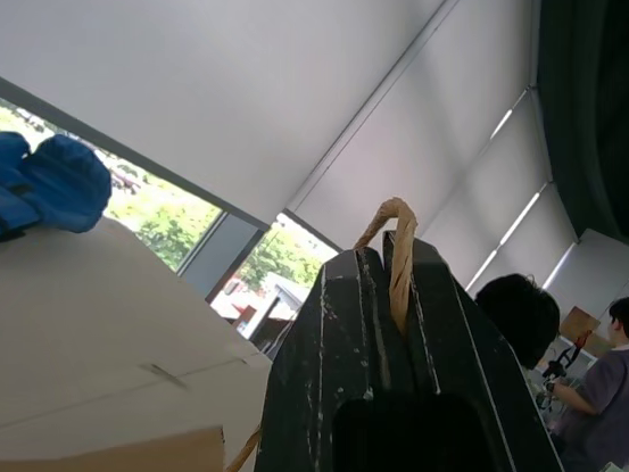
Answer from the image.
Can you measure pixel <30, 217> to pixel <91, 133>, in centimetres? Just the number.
48.2
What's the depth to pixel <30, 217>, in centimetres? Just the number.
52.8
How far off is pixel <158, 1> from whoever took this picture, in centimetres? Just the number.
89.7
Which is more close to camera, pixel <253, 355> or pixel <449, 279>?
pixel <449, 279>
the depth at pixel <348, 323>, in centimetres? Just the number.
6.5
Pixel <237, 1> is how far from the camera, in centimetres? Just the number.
102.8
